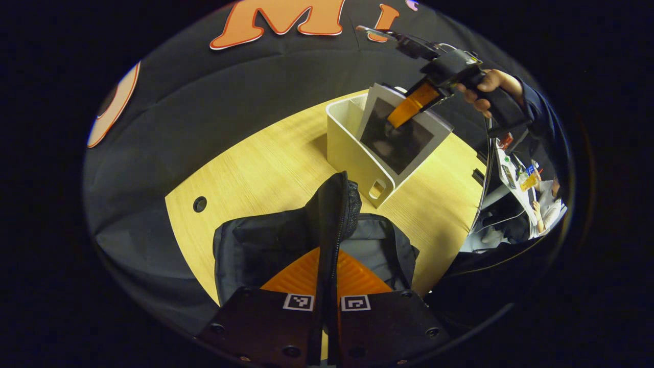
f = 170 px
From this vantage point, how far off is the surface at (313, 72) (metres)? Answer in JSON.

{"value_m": 0.40}

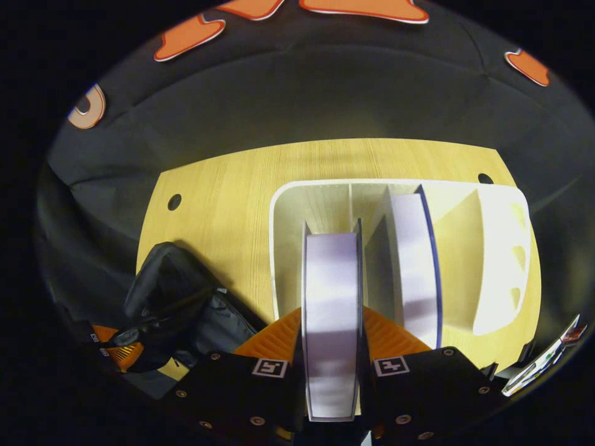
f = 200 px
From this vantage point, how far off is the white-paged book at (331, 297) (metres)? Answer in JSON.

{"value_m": 0.10}

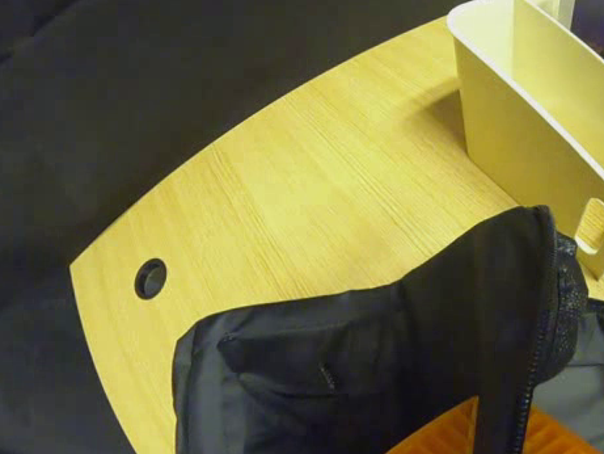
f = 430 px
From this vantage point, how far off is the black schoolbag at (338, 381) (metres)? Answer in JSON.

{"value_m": 0.30}

